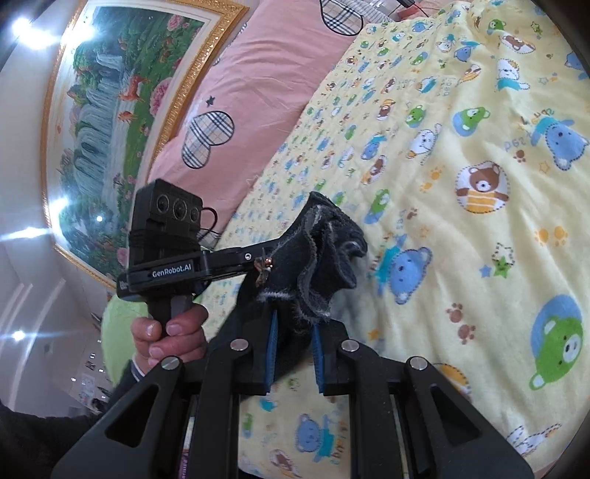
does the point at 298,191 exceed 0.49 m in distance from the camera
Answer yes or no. no
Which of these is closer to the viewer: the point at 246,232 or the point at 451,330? Comparing how far the point at 246,232 and the point at 451,330 are from the camera, the nearer is the point at 451,330.
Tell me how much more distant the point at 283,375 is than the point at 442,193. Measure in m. The point at 283,375 is more remote from the camera than the point at 442,193 by 0.053 m.
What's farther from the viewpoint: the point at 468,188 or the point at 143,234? Of the point at 468,188 and the point at 143,234, the more remote from the camera is the point at 143,234.
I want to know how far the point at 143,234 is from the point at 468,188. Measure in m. The real-world distance between the point at 143,234 and the point at 468,188 is approximately 0.231 m.
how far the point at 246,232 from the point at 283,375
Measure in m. Taking depth into account, the point at 246,232 and the point at 283,375 are 0.485 m apart.
